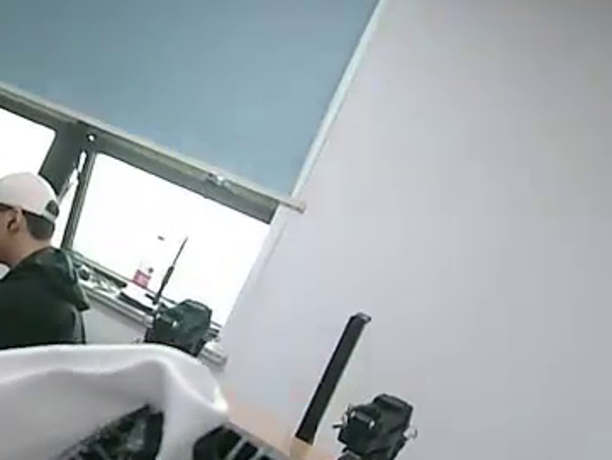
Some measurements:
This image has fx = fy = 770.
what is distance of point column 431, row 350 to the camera around 206 cm
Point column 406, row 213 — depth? around 213 cm
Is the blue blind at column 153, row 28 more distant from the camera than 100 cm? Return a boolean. true
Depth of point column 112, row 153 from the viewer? around 241 cm
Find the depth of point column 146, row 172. around 239 cm
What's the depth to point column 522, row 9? around 215 cm
